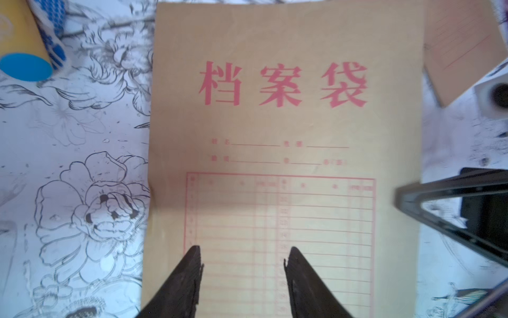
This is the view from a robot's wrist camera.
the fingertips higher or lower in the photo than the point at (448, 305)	higher
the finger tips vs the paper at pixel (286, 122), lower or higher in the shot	lower
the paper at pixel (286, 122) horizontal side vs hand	right
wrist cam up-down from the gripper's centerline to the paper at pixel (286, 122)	up 42 mm
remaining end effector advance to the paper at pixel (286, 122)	90 mm
